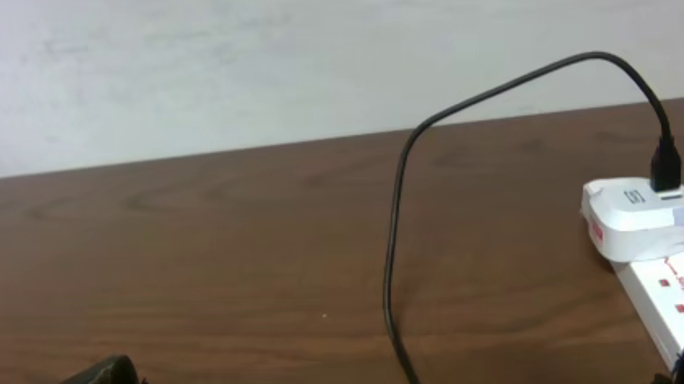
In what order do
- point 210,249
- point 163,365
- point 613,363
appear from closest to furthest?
point 613,363 < point 163,365 < point 210,249

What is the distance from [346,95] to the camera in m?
0.603

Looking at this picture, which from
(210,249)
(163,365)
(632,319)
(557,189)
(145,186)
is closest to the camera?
(632,319)

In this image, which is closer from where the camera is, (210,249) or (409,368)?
(409,368)

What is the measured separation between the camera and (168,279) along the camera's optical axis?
0.448m

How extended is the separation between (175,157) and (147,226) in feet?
0.526

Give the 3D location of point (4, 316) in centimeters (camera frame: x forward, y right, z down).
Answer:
(45.6, -27.4, 10.2)

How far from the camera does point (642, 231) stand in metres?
0.305

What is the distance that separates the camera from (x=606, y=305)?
311mm

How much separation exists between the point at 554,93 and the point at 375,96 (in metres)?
0.198

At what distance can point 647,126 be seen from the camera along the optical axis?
50.0 cm

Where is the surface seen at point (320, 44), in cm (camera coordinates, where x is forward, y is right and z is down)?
(57.9, -2.2, -15.8)

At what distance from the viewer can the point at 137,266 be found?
18.82 inches

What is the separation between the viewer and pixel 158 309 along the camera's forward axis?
41.5 cm

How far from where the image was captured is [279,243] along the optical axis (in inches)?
18.05

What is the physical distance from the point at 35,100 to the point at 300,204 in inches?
14.80

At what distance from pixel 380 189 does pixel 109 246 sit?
262mm

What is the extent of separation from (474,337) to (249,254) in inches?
8.37

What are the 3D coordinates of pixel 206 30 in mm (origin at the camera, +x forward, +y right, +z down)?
(590, -144, -174)

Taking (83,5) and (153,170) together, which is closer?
(83,5)

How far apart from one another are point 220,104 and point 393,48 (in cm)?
21.1

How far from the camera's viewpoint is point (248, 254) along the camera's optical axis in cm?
45.4

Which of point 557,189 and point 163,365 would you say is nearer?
point 163,365
